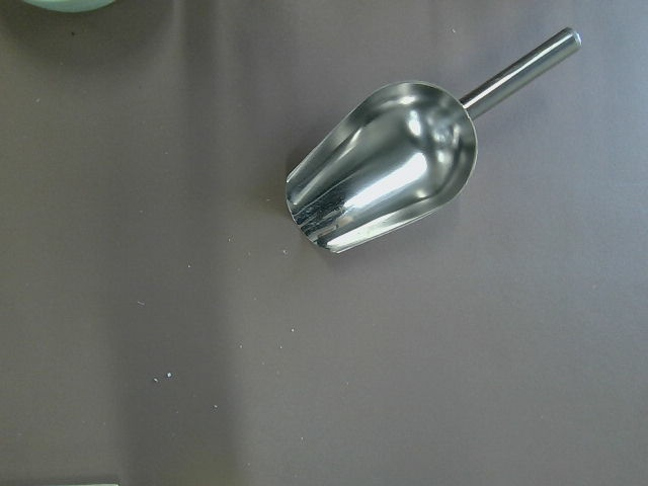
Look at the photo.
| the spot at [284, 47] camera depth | 0.371 m |
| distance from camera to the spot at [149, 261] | 0.366 m |
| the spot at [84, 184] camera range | 0.363 m |
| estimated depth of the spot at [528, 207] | 0.384 m |
